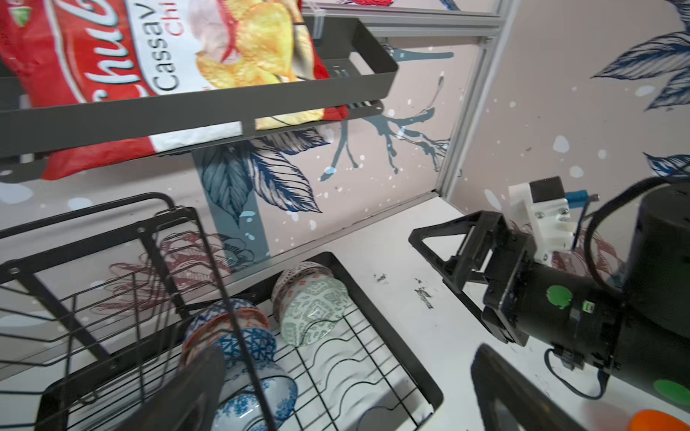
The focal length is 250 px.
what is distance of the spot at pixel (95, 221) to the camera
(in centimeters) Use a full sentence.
The spot at pixel (95, 221) is at a depth of 38.0 cm.

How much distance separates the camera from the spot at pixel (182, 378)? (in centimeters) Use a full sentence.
The range from the camera to the spot at pixel (182, 378) is 7.7 cm.

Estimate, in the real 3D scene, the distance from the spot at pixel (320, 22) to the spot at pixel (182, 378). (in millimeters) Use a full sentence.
A straight line from the spot at pixel (320, 22) to the spot at pixel (182, 378) would be 392 mm long.

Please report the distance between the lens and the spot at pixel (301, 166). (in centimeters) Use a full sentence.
From the viewpoint of this photo, the spot at pixel (301, 166) is 52.5 cm away.

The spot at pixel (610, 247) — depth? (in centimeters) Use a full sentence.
The depth of the spot at pixel (610, 247) is 51.9 cm.

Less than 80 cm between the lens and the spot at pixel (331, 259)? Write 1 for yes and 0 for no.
1

